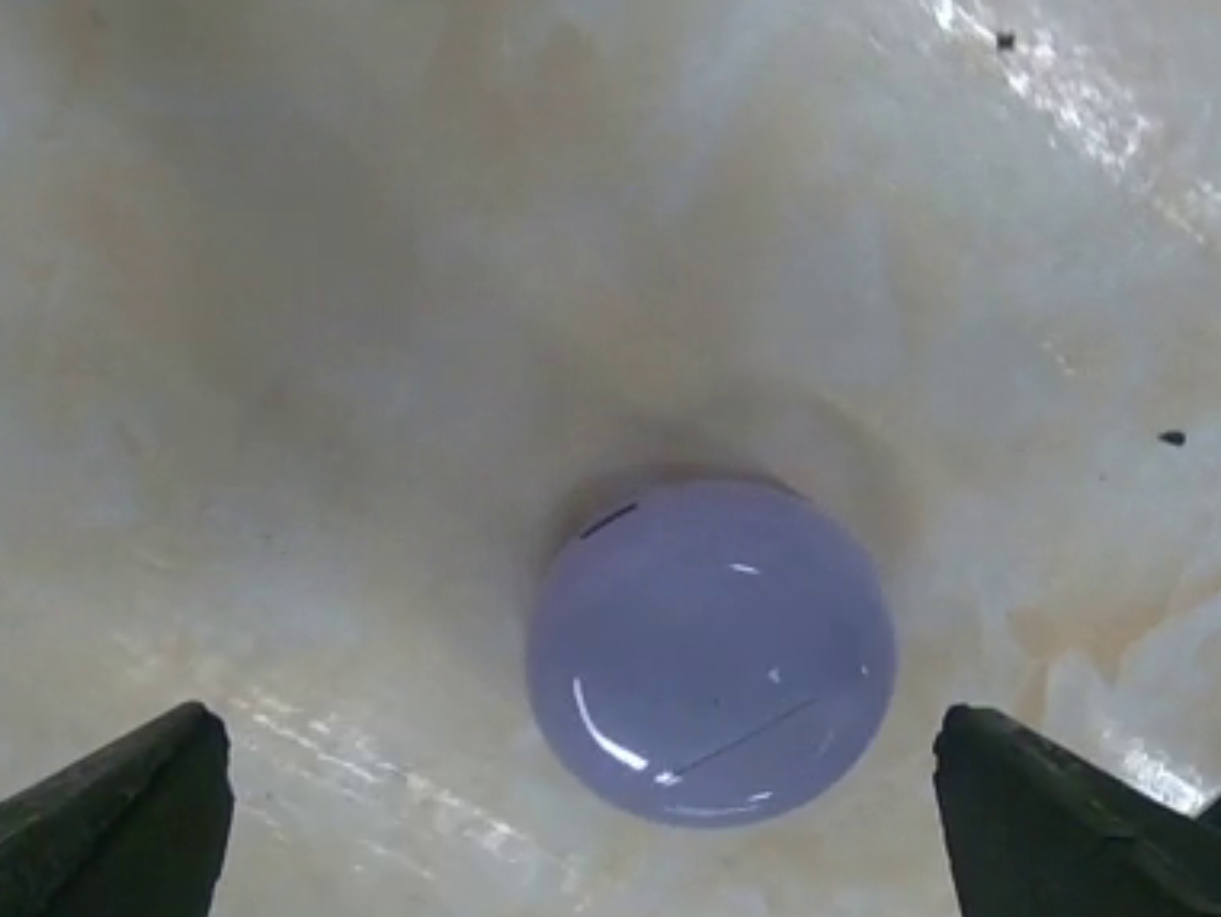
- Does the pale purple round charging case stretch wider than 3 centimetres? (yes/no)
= Yes.
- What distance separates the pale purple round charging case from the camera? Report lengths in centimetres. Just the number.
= 16
